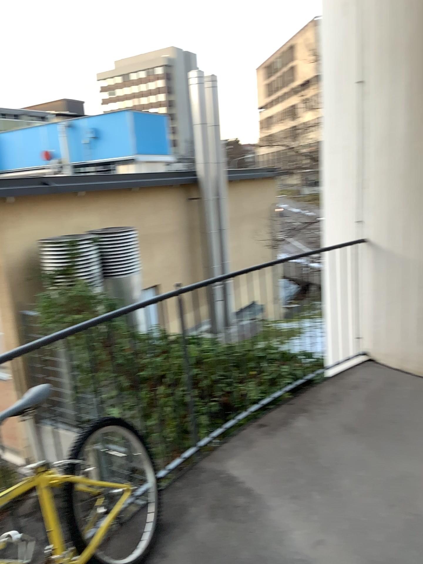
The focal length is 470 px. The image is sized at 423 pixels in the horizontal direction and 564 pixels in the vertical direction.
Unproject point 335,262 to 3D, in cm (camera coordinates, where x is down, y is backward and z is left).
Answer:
(-12, -421, -112)

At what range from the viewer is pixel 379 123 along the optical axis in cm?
349

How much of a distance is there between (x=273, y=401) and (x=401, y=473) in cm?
100

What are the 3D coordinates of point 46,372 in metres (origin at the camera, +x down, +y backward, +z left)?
(0.40, -1.93, 0.68)

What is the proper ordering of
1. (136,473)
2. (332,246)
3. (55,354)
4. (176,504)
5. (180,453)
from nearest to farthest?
(55,354) → (136,473) → (176,504) → (180,453) → (332,246)

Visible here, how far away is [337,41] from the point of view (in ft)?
12.6

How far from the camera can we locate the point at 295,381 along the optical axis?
135 inches

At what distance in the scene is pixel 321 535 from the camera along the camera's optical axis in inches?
82.2

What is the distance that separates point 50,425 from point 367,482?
5.31 feet

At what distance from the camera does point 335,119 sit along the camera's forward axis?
3932 millimetres

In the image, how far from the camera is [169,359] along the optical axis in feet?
8.45

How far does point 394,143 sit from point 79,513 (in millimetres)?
3084

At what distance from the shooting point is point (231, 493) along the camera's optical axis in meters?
2.40

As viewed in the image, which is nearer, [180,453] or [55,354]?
[55,354]

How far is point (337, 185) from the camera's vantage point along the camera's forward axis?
399 centimetres

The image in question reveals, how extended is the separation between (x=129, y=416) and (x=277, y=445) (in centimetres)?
100

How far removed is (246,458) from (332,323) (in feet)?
6.45

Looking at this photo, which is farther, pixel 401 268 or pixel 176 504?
pixel 401 268

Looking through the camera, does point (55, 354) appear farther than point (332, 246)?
No

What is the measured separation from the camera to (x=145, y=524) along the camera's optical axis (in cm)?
220

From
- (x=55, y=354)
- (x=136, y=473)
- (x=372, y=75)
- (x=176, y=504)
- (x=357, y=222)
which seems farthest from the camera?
(x=357, y=222)

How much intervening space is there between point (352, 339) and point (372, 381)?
2.18ft

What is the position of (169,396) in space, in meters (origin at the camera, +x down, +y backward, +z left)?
(0.66, -2.56, 0.22)
